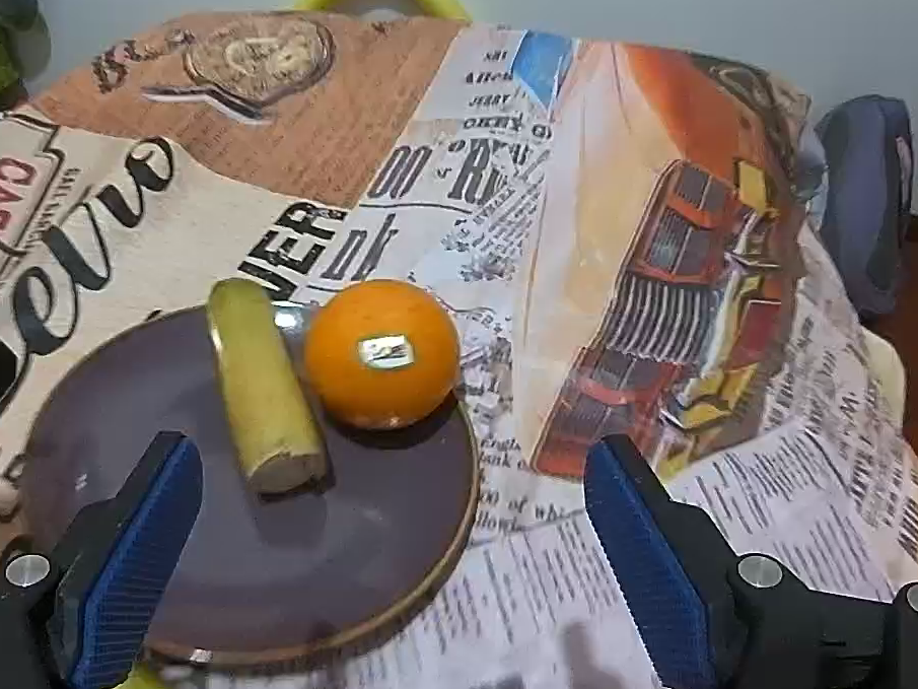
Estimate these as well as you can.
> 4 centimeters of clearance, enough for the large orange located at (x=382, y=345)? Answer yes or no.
no
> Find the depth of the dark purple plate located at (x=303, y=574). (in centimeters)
21.8
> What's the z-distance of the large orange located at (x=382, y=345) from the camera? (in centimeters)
24.5
